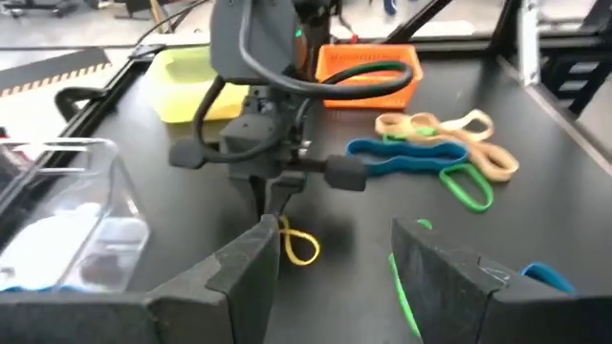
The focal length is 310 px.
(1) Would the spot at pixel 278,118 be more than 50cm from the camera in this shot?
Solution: No
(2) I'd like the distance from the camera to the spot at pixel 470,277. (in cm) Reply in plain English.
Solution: Seen from the camera, the spot at pixel 470,277 lies at a depth of 6.3cm.
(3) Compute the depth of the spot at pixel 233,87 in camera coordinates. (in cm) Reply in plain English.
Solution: The distance between the lens and the spot at pixel 233,87 is 45.0cm.
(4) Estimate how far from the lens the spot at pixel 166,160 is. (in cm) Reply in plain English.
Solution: From where the picture was taken, the spot at pixel 166,160 is about 42.1cm away.
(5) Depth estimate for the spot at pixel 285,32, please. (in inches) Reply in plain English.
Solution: Measured from the camera, the spot at pixel 285,32 is 8.1in away.
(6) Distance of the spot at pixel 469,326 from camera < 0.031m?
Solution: No
